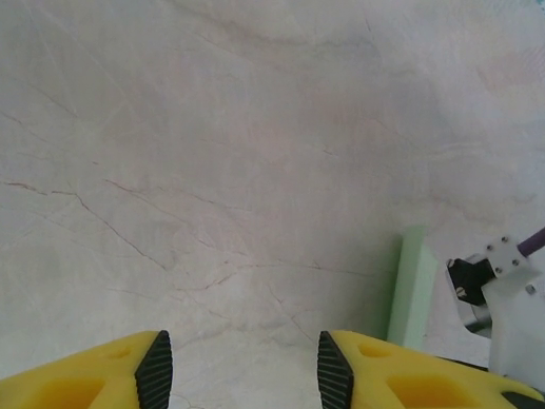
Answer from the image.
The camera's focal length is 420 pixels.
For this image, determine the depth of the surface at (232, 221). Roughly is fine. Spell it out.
twenty-four centimetres
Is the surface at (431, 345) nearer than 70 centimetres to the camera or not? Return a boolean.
true
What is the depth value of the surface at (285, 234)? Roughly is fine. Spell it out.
twenty-seven centimetres
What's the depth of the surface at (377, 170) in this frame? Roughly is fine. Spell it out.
thirty-three centimetres
